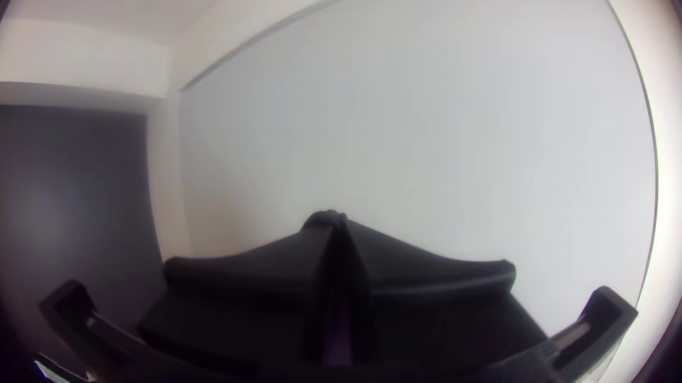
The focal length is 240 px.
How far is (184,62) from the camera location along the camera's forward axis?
1.045 metres

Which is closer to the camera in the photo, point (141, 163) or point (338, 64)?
point (338, 64)

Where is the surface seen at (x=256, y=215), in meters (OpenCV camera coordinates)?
(-0.290, 0.180, 0.788)

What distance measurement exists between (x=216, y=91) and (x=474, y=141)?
945mm

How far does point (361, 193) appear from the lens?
62.4 cm

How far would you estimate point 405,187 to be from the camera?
574 millimetres

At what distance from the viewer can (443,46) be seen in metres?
0.524

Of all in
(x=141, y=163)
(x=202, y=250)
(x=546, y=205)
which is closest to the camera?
(x=546, y=205)

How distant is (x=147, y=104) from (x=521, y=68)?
5.934 feet

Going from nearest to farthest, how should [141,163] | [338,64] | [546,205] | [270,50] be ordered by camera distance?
[546,205]
[338,64]
[270,50]
[141,163]

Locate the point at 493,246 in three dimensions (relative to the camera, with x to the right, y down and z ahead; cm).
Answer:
(36.1, 20.0, 47.5)

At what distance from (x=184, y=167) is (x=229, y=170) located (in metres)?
0.385

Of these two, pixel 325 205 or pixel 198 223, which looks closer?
pixel 325 205

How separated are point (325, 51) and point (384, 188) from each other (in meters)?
0.428

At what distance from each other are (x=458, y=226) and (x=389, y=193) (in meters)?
0.190

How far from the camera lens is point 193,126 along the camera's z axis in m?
0.971

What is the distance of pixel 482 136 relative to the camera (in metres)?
0.492

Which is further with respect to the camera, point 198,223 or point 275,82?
point 198,223

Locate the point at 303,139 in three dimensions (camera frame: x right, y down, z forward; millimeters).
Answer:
(-110, -67, 699)

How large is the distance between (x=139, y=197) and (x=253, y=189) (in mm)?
1126

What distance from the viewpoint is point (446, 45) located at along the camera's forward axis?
0.520 m

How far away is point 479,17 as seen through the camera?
1.560 feet

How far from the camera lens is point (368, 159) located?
24.22 inches
